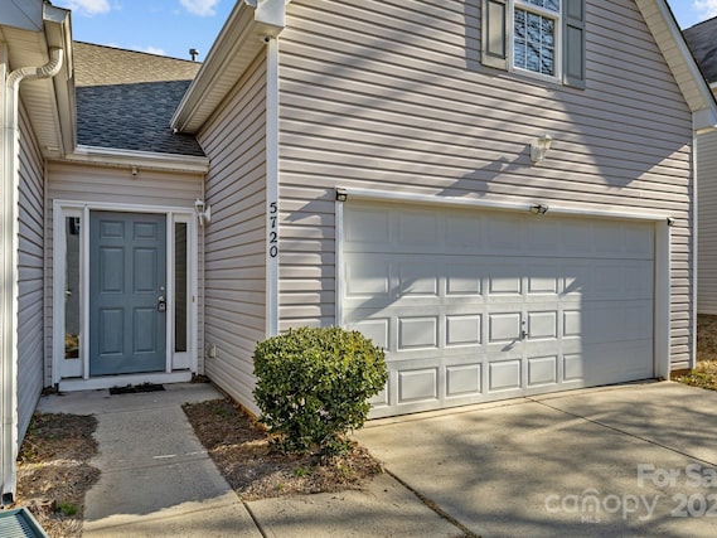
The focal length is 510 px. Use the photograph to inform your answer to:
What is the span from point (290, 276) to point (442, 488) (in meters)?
2.11

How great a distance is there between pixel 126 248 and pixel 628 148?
6500 millimetres

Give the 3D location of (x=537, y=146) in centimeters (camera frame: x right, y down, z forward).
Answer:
(201, -137, 574)

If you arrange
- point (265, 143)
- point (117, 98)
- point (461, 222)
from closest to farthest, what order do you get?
1. point (265, 143)
2. point (461, 222)
3. point (117, 98)

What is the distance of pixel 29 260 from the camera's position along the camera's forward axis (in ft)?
15.5

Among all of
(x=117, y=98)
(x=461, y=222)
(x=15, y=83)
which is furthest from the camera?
(x=117, y=98)

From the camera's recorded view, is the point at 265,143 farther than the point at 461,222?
No

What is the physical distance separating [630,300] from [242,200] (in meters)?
5.13

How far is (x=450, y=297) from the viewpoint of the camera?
212 inches

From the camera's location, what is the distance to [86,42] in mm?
9761

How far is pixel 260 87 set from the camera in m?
4.77

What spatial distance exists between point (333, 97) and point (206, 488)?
134 inches

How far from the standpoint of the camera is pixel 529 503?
11.0 feet

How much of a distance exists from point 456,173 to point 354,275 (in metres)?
1.57

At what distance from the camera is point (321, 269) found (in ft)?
15.3

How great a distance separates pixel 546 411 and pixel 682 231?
145 inches

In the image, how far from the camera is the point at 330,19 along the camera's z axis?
471 cm

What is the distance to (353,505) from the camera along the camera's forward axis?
10.7ft

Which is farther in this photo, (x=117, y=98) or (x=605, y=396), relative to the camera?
(x=117, y=98)

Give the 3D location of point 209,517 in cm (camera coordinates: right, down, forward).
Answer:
(-89, 149, 310)

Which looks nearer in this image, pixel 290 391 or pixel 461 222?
pixel 290 391

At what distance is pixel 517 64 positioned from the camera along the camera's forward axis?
5824mm

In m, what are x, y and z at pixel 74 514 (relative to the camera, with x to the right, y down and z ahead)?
(-1.70, 1.47, 3.10)
